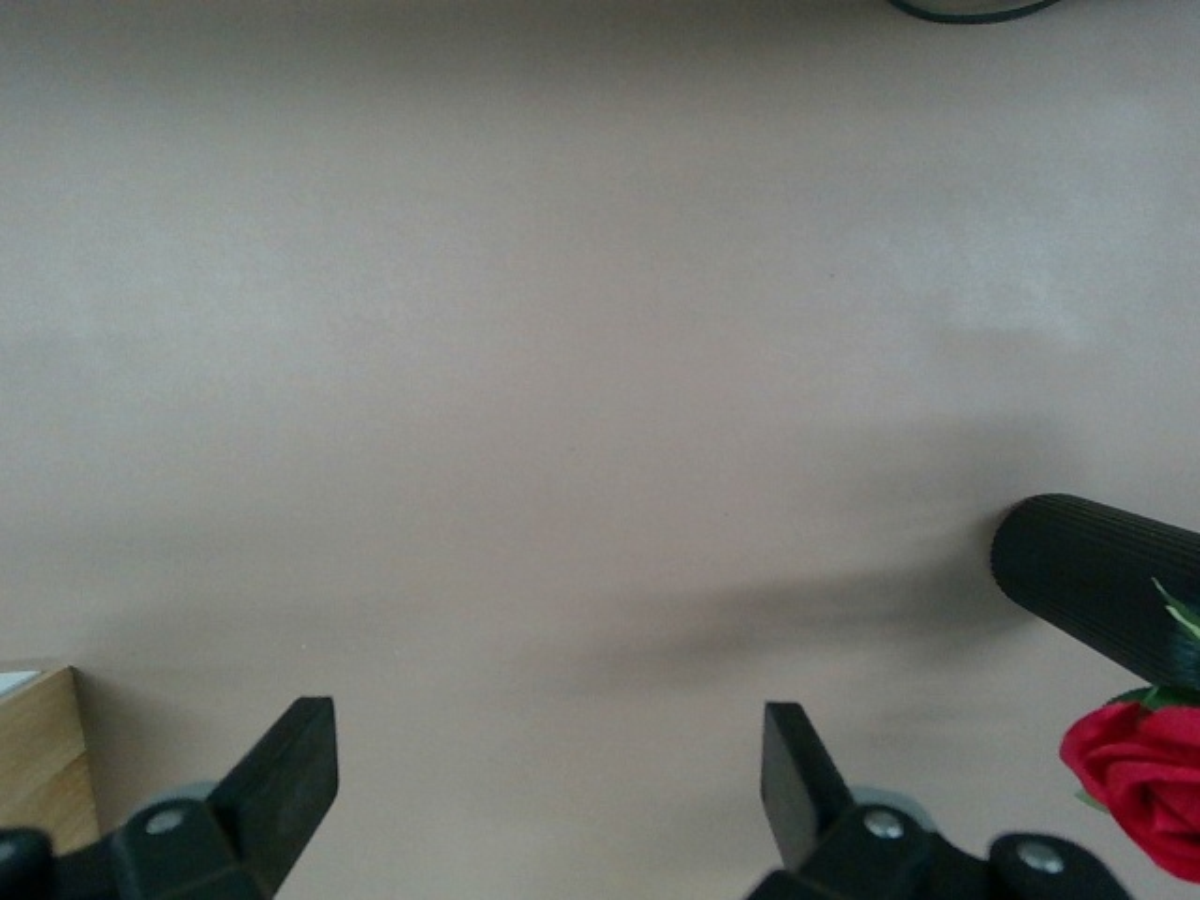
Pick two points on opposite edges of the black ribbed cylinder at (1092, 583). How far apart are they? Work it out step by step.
True size ≈ 9.4 cm
Endpoints: (1076, 638), (1115, 509)
Size in pixels = √((1115 − 1076)² + (638 − 509)²) = 135 px
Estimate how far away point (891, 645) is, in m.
0.586
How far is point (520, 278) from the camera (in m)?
0.551
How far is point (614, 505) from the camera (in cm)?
57.3
